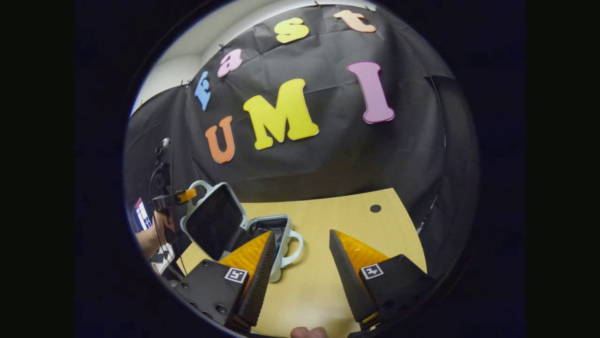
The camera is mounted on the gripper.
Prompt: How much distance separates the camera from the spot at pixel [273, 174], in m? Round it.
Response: I'd estimate 0.85 m.

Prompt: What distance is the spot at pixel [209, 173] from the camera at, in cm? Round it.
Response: Around 100 cm.

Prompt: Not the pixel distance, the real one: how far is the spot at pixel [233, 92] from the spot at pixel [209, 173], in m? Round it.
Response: It's about 0.66 m.

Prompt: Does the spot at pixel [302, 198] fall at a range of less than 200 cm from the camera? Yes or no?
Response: yes

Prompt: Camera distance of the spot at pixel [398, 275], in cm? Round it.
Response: It's roughly 6 cm from the lens.

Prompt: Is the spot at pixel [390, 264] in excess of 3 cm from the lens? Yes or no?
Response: yes

